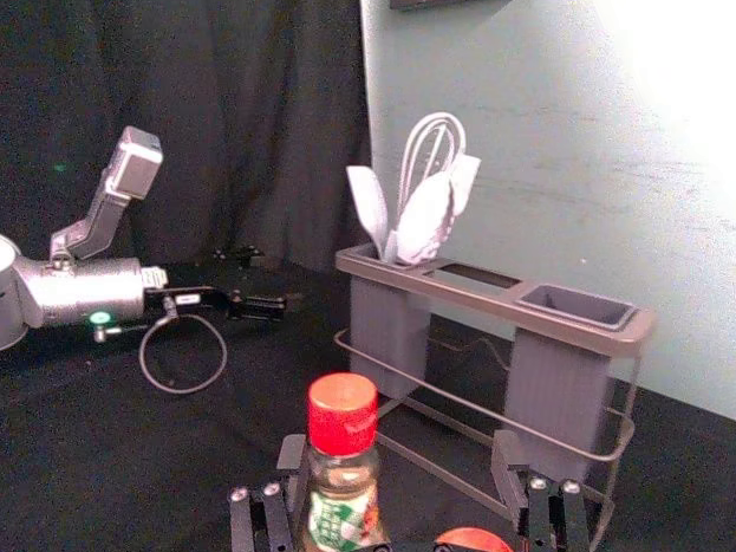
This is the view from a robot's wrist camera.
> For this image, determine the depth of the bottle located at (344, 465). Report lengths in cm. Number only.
20.0
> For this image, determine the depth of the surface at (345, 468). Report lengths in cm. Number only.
20.1
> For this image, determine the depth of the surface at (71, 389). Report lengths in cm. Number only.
48.1
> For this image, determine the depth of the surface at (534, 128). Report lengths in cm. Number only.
81.6
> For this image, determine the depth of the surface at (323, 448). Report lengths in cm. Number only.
19.9
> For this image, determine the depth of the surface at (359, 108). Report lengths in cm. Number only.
96.3
